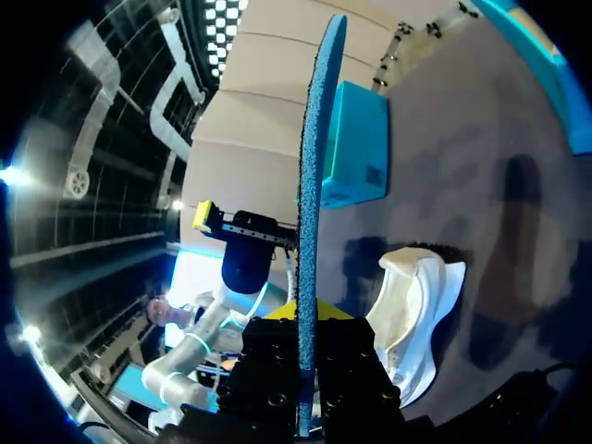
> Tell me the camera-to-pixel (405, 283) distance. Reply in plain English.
It's 25 cm away.
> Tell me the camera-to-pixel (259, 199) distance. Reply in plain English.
It's 185 cm away.
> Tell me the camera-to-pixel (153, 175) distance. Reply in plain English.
It's 428 cm away.
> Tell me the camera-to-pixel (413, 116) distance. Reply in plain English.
It's 34 cm away.
